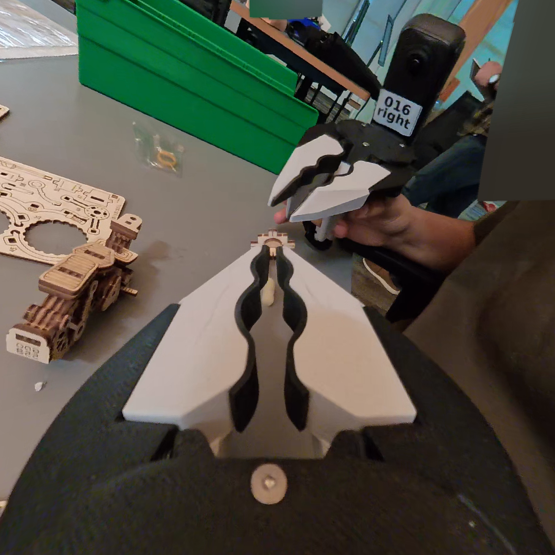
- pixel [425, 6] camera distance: 452.2 cm
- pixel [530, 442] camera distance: 19.6 cm
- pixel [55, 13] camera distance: 46.3 cm
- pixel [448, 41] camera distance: 20.8 cm
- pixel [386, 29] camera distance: 235.3 cm
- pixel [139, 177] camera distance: 28.8 cm
